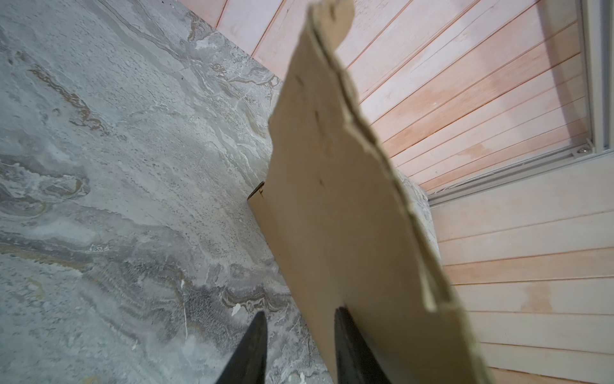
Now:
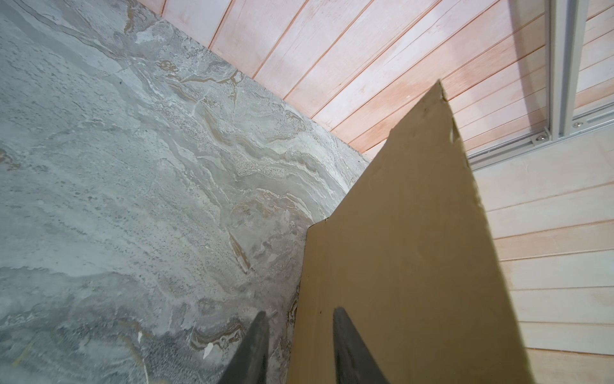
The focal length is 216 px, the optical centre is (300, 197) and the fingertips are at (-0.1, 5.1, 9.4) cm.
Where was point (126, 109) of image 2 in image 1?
[185, 99]
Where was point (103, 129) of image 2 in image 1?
[167, 113]
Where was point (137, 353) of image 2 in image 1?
[179, 297]
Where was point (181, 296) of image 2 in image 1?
[217, 257]
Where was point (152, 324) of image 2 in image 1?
[192, 275]
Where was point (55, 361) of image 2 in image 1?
[120, 287]
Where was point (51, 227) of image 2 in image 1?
[126, 183]
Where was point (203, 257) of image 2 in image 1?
[237, 228]
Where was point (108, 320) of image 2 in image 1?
[160, 264]
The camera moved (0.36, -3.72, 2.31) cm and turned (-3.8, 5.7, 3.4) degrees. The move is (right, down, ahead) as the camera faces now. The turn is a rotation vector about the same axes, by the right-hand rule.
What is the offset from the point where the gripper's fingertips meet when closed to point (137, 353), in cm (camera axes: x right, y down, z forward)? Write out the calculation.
In image 1: (179, 297)
Lens distortion: small
Corrected for the turn = (179, 297) rotated by (3.8, -5.7, -3.4) degrees = (159, 293)
Disparity in y = 293 - 353 = -60 px
Pixels from centre = 293 - 197 = 96 px
Depth = (focal length · move down - pixels from centre · move ahead) / disparity = (216 · (-3.72) - 96 · 2.31) / (-60) = (-803.52 - 221.76) / (-60) = -1025.28 / (-60) = 17.1 cm
Right of the camera ≈ -12.9 cm
Down from the camera ≈ 11.5 cm
Offset = (right, down, depth) - fingertips = (-12.9, 11.5, 17.1) - (-0.1, 5.1, 9.4) = (-12.8, 6.4, 7.7) cm
Would closing now pinch that exact spot? no
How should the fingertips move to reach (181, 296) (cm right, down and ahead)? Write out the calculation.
In image 1: (217, 257)
Lens distortion: small
Corrected for the turn = (217, 257) rotated by (3.8, -5.7, -3.4) degrees = (196, 250)
Disparity in y = 250 - 296 = -46 px
Pixels from centre = 250 - 197 = 53 px
Depth = (focal length · move down - pixels from centre · move ahead) / disparity = (216 · (-3.72) - 53 · 2.31) / (-46) = (-803.52 - 122.43) / (-46) = -925.95 / (-46) = 20.1 cm
Right of the camera ≈ -11.1 cm
Down from the camera ≈ 8.5 cm
Offset = (right, down, depth) - fingertips = (-11.1, 8.5, 20.1) - (-0.1, 5.1, 9.4) = (-11.0, 3.4, 10.7) cm
Would closing now pinch that exact spot? no
